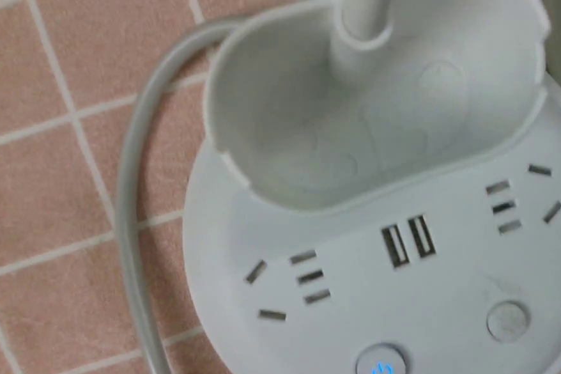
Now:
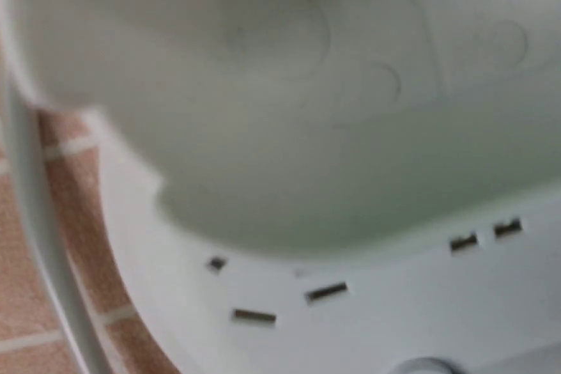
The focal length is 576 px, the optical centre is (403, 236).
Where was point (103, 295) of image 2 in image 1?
[166, 325]
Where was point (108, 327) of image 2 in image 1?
[168, 348]
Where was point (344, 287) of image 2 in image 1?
[328, 294]
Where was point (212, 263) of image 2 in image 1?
[248, 278]
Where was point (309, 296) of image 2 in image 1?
[307, 299]
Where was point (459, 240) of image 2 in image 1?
[398, 261]
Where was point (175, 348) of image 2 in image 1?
[220, 342]
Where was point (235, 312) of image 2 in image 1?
[260, 312]
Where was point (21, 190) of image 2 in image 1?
[123, 251]
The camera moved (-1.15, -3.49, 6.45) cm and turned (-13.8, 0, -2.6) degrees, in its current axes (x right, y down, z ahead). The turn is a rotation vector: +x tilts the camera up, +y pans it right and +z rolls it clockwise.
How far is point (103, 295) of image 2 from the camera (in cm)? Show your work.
Same point in image 1: (166, 325)
Lens distortion: small
Without the rotation = (166, 325) rotated by (13.8, 0, 2.6) degrees = (167, 175)
Disparity in y = 175 - 295 = -120 px
Pixels from centre = 175 - 236 = -61 px
Depth = (focal length * move down - pixels from centre * move ahead) / disparity = (576 * (-3.49) - (-61) * 6.45) / (-120) = (-2010.24 - (-393.45)) / (-120) = -1616.79 / (-120) = 13.5 cm
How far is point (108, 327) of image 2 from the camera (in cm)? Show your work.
Same point in image 1: (168, 348)
Lens distortion: small
Without the rotation = (168, 348) rotated by (13.8, 0, 2.6) degrees = (170, 197)
Disparity in y = 197 - 327 = -130 px
Pixels from centre = 197 - 236 = -39 px
Depth = (focal length * move down - pixels from centre * move ahead) / disparity = (576 * (-3.49) - (-39) * 6.45) / (-130) = (-2010.24 - (-251.55)) / (-130) = -1758.69 / (-130) = 13.5 cm
